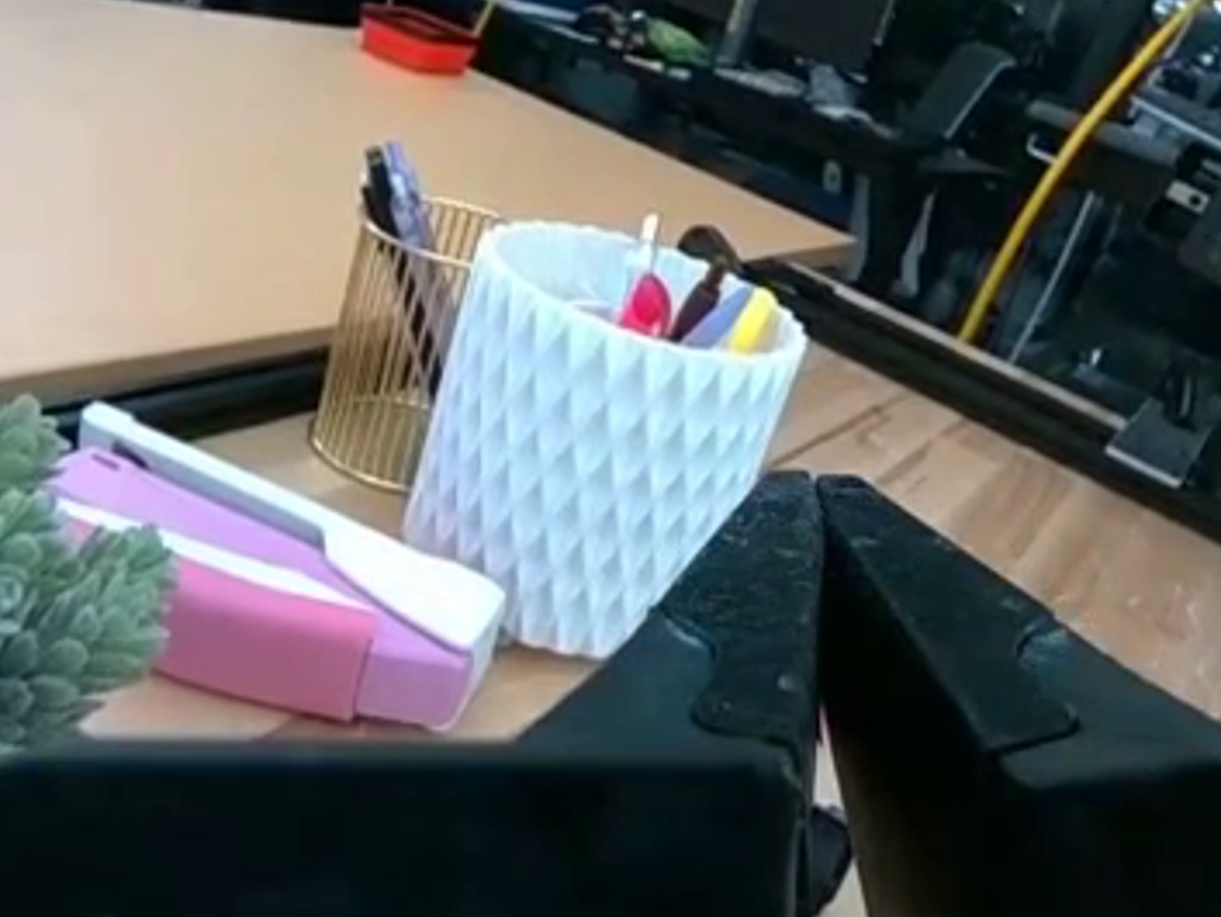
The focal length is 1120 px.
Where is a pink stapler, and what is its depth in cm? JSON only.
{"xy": [337, 628], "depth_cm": 31.8}
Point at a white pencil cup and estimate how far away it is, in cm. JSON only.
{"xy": [596, 444], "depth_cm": 35.2}
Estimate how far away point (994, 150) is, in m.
2.669
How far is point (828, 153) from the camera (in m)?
2.296
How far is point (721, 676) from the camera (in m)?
0.065
